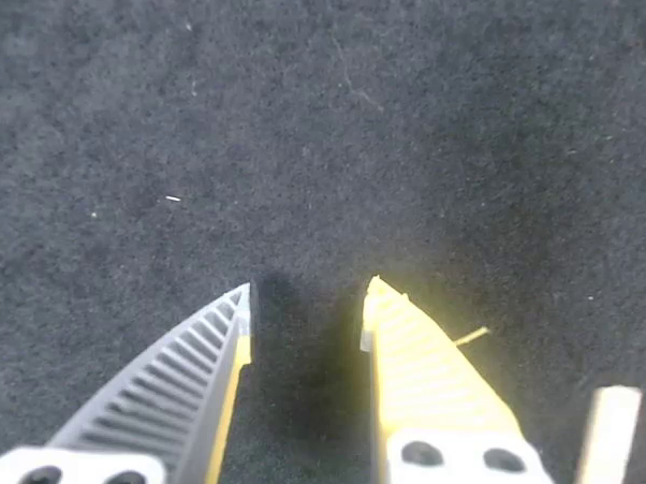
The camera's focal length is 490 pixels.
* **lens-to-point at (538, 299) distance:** 0.142 meters.
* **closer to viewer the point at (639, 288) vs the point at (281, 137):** The point at (281, 137).
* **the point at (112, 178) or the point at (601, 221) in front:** The point at (112, 178).
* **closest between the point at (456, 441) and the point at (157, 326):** The point at (456, 441).
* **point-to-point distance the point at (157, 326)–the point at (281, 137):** 0.058 meters.
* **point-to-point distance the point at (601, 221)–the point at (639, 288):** 0.026 meters.
